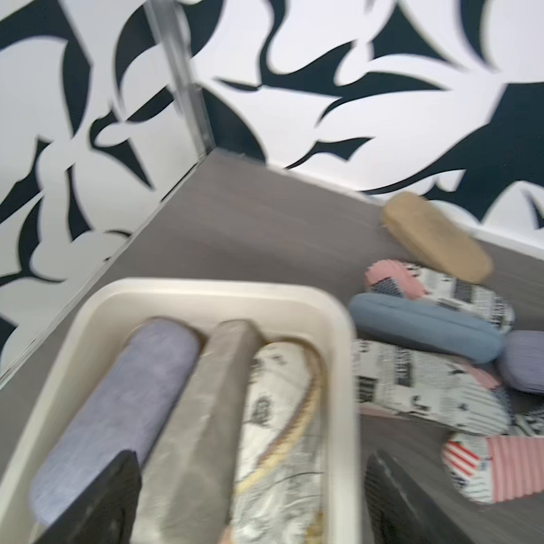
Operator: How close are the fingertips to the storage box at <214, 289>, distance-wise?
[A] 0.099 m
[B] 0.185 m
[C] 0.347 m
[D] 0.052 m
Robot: [B] 0.185 m
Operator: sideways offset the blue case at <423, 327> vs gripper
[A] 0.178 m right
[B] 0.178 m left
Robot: [A] 0.178 m right
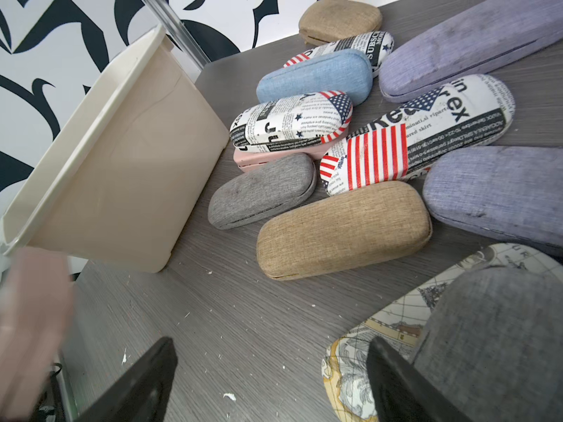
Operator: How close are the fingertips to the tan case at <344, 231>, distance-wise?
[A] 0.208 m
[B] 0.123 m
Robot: [B] 0.123 m
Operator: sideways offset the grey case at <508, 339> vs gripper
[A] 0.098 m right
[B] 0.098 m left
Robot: [A] 0.098 m right
